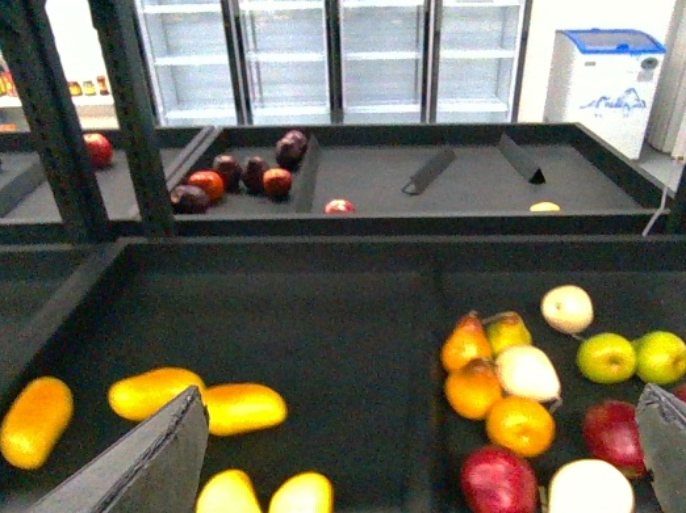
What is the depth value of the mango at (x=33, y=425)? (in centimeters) 62.0 cm, roughly.
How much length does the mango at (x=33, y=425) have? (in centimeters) I'd say 12.1 cm.
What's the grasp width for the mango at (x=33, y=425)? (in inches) Probably around 2.9 in.
